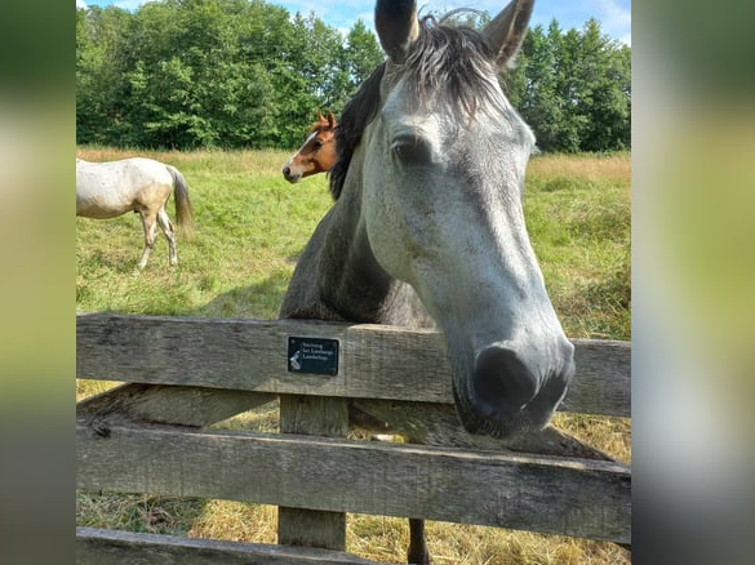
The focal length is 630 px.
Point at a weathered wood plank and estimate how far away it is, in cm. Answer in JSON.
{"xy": [355, 376], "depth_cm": 162.5}
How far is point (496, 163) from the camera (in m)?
1.479
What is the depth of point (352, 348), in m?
1.630
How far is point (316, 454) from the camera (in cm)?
160.9
